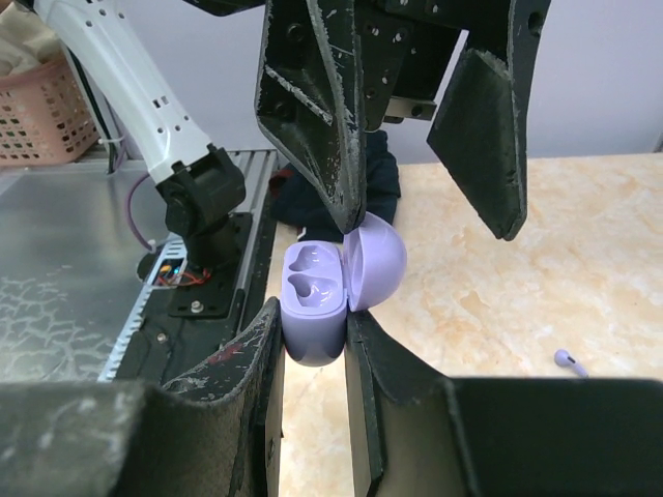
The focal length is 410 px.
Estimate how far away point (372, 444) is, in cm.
6.8
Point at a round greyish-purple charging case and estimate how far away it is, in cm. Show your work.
Location: (325, 282)
Opposite edges: (284, 336), (384, 220)
Size in pixels = sqrt((384 - 284)^2 + (336 - 220)^2) = 153 px
Physical size ≈ 4.7 cm
Distance from the camera = focal length * physical size / size in pixels = 410 * 4.7 / 153 = 12.6 cm
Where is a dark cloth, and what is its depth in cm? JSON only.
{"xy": [297, 206], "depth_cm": 57.0}
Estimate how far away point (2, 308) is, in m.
0.490
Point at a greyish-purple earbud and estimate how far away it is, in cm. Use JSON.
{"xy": [563, 357], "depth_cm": 39.2}
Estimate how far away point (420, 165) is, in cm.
70.2
